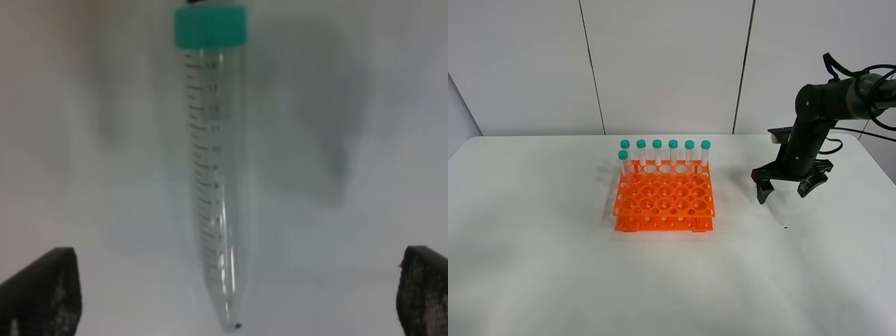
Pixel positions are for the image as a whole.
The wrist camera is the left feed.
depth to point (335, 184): 16.2 cm
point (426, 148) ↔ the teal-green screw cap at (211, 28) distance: 9.0 cm
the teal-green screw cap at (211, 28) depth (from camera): 13.3 cm
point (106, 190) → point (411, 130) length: 11.5 cm
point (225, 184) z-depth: 16.2 cm
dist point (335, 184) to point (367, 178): 1.2 cm
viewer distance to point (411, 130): 15.6 cm
